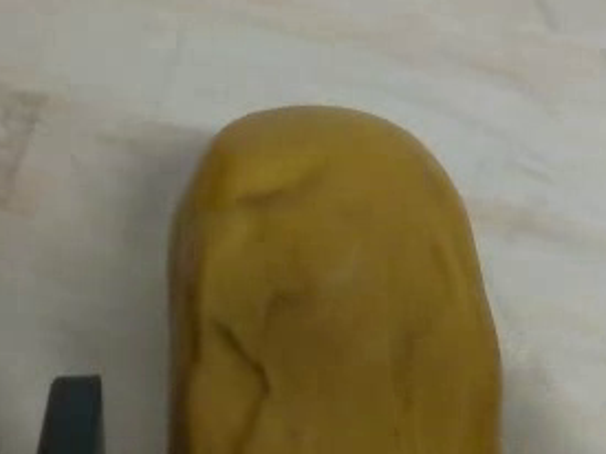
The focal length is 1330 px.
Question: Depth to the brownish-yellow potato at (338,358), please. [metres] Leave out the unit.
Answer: 0.182

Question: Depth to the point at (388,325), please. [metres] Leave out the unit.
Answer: 0.186

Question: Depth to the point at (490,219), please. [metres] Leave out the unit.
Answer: 0.248

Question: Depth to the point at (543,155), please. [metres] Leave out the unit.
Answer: 0.253

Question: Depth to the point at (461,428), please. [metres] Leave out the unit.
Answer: 0.184

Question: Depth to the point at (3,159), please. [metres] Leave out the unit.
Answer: 0.241

